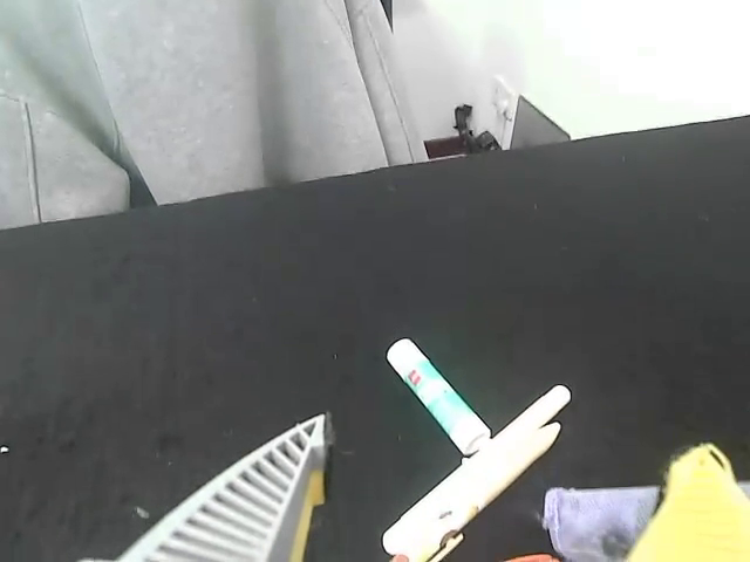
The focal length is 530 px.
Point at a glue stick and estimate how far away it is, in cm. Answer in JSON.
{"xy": [435, 396], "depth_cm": 32.1}
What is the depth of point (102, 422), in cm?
32.2
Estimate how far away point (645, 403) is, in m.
0.310
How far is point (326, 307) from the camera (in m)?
0.374
